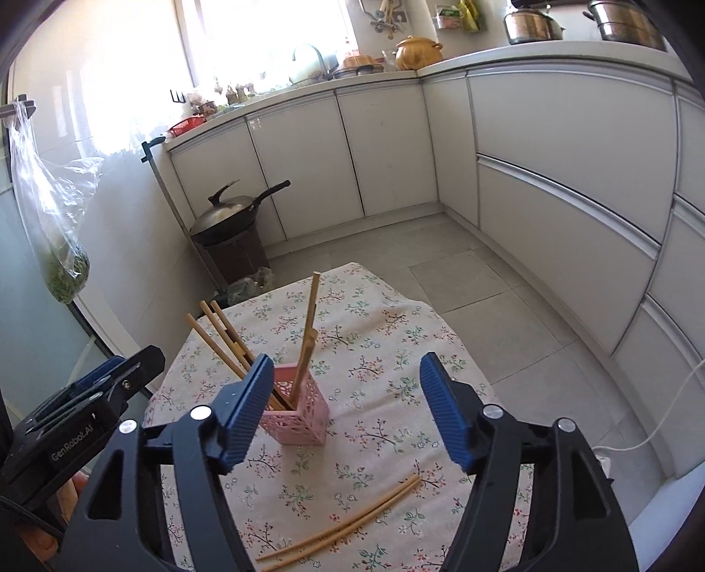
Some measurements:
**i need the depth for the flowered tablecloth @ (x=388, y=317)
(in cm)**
49.3cm.

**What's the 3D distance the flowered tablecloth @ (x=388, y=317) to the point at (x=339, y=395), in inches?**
6.9in.

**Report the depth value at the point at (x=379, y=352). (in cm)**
43.9cm.

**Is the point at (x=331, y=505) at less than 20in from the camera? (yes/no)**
Yes.

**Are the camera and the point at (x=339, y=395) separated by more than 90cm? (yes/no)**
No.

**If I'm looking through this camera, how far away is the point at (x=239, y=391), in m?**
0.091m.

